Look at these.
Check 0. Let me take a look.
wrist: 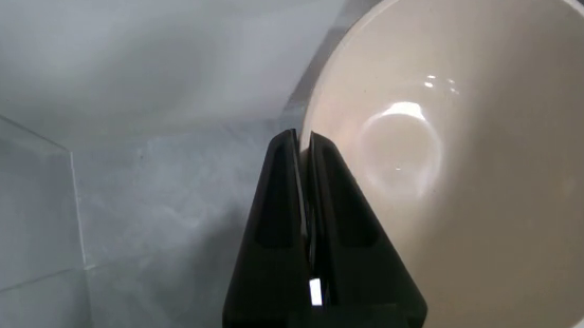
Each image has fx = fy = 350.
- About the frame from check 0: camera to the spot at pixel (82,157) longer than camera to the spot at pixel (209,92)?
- Yes
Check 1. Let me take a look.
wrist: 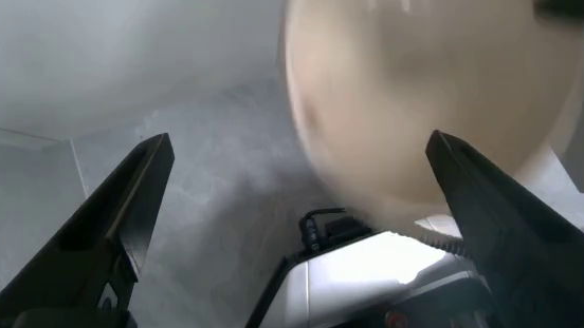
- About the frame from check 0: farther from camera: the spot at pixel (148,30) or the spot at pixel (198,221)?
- the spot at pixel (198,221)
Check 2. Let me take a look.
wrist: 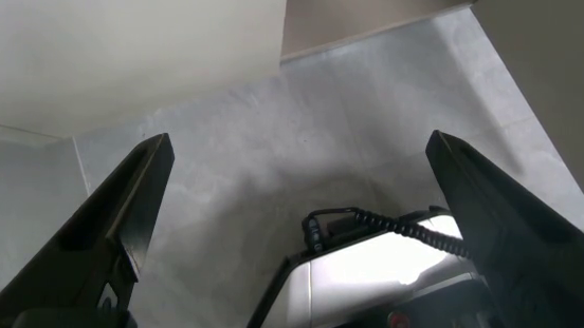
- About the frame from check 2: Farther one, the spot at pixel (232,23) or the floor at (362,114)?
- The more distant is the floor at (362,114).
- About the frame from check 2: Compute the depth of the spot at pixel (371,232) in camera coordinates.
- It's roughly 468 mm from the lens.
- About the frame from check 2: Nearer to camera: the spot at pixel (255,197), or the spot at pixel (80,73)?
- I'd say the spot at pixel (80,73).
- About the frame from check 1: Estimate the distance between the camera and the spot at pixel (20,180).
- Looks like 501 mm.
